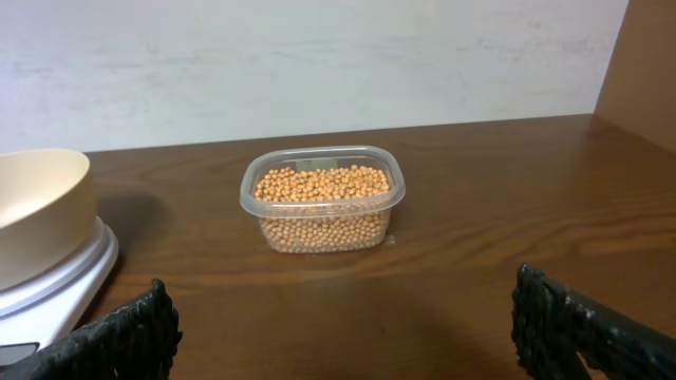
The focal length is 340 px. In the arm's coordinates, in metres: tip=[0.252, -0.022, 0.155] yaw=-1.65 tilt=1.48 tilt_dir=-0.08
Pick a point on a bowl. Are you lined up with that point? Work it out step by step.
Bowl: at (32, 217)
Going straight down, the gripper lands: below the image
Gap right in the image ≈ -0.229 m
Gap up in the image ≈ 0.143 m
Image right, in the arm's axes = (cos(yaw), sin(yaw)) = (cos(-1.65), sin(-1.65)) = (-0.079, -0.997)
Image up, in the arm's axes = (-sin(yaw), cos(yaw)) = (0.997, -0.079)
Move = gap right · image right + gap up · image up = -0.229 · (-0.079, -0.997) + 0.143 · (0.997, -0.079) = (0.161, 0.217) m
Goal = tip + move = (0.252, -0.022) + (0.161, 0.217) = (0.413, 0.195) m
Length of the move = √(0.161² + 0.217²) = 0.270 m
Lined up (within 0.02 m)? 0.270 ≥ 0.02, so no
